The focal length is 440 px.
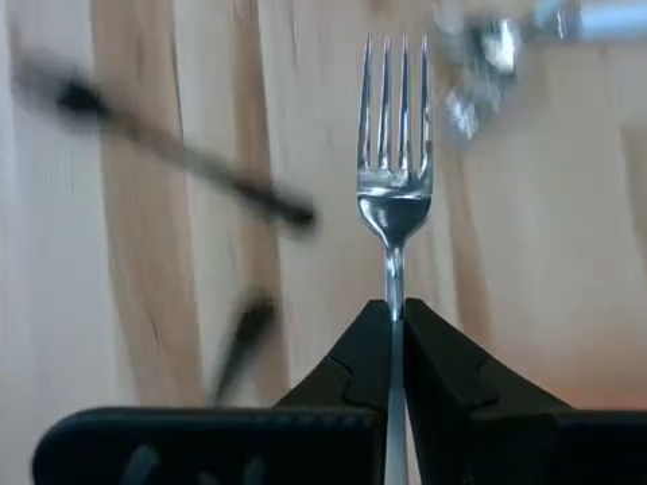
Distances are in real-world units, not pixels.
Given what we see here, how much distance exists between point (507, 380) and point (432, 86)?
18.8 cm

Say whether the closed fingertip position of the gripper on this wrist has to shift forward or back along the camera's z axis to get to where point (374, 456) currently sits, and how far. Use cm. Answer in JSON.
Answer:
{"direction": "back", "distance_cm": 7.3}

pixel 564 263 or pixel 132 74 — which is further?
pixel 132 74

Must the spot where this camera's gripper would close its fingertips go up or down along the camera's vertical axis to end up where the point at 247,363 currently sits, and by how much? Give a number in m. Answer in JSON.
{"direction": "down", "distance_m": 0.040}

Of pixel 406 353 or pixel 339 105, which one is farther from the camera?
pixel 339 105

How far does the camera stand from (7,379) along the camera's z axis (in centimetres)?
23.3

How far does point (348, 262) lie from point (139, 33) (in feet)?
0.531

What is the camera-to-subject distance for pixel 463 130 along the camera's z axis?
0.218 metres

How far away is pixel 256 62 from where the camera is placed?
0.752ft

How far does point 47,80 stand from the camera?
238 millimetres

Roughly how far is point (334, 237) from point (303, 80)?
0.083 meters

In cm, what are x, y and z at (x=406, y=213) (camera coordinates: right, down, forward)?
(2.1, -0.7, 10.7)

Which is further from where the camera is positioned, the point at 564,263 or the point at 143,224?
the point at 143,224

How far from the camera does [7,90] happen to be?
0.788ft

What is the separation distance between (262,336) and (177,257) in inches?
2.31

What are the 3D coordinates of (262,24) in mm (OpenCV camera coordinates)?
(-31, -113, 230)

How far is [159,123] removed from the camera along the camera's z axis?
232 millimetres

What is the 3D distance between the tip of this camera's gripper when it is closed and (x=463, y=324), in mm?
119

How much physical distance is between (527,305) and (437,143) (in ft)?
0.307

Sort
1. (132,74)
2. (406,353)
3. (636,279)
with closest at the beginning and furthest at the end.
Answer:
(406,353), (636,279), (132,74)

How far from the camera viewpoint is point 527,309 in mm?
211

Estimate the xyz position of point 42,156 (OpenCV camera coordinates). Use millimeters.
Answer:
(-144, -44, 237)

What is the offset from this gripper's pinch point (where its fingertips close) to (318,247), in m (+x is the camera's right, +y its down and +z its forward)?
(-0.021, -0.018, 0.114)

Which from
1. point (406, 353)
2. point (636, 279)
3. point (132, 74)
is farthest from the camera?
point (132, 74)

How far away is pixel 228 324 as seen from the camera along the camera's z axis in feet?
0.735

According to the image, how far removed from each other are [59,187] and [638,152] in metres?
0.297

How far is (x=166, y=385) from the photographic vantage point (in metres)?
0.225
